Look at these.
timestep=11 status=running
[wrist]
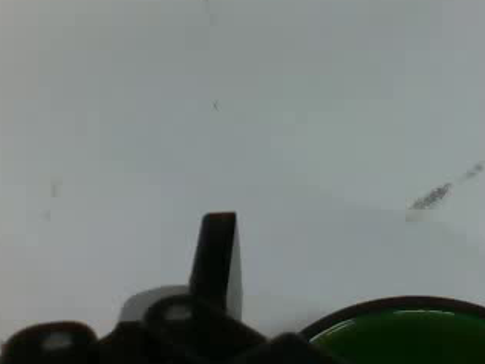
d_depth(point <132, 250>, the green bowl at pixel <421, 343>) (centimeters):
7.5
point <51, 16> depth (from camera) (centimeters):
49.8
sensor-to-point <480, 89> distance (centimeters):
47.0
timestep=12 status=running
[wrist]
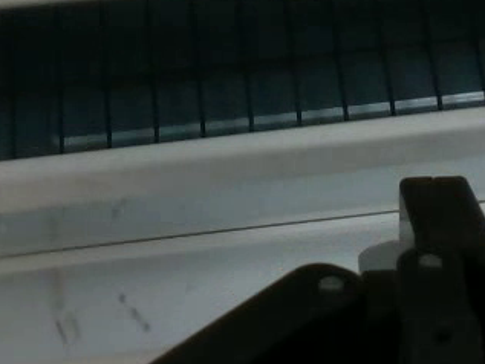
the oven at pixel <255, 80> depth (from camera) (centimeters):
50.2
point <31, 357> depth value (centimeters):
49.9
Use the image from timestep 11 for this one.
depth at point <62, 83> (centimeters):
47.9
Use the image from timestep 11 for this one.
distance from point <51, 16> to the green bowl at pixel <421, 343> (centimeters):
26.6
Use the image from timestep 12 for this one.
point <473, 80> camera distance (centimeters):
49.1
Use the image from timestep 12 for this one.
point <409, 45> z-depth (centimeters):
49.8
